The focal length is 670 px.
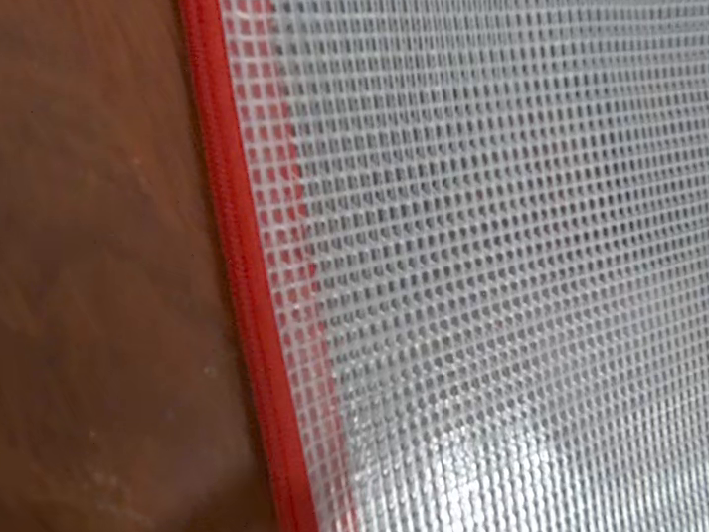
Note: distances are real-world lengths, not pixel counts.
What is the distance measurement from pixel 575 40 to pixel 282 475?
0.349 ft

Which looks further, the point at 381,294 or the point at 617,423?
the point at 617,423

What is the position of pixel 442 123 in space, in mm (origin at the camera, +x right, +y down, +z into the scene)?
(18, -27, 134)

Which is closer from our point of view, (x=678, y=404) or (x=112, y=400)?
(x=112, y=400)

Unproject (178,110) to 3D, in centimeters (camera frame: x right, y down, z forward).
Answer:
(-3.0, -2.5, 12.0)

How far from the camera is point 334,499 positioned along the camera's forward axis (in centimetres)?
13.0

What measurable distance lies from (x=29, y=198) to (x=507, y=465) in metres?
0.10

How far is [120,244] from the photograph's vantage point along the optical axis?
4.63 inches

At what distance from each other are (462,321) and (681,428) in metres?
0.07

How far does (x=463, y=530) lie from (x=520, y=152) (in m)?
0.08

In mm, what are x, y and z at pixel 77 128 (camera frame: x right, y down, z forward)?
(-44, -21, 115)

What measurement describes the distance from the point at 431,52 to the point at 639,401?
0.09 metres

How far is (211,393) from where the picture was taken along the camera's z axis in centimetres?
12.3

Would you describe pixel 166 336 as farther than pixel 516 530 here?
No

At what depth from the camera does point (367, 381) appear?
132 mm

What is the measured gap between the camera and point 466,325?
0.454ft

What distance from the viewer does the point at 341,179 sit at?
12.8cm

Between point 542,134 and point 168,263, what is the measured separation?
8.1cm

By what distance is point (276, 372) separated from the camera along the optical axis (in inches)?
4.95

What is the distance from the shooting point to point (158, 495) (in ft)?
0.40

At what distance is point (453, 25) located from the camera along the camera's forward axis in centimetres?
13.4
